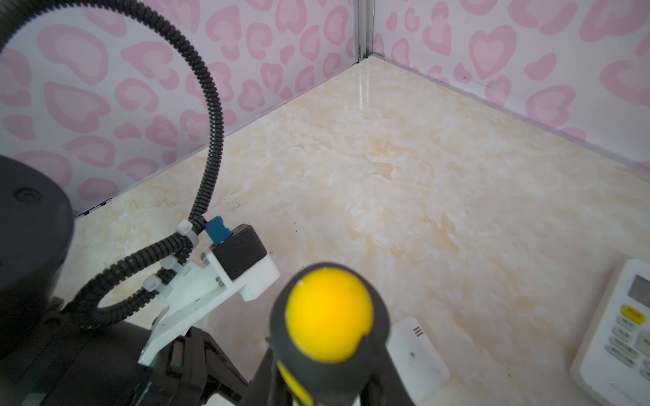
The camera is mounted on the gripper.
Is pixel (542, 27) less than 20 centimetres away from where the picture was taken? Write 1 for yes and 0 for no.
0
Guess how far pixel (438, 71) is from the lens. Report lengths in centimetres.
46.8 centimetres
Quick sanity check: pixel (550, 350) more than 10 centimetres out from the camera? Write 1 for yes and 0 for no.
1
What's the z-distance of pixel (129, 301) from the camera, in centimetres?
13.7 centimetres
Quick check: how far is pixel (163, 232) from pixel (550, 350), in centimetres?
46.4 centimetres
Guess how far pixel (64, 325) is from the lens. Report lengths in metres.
0.119 metres
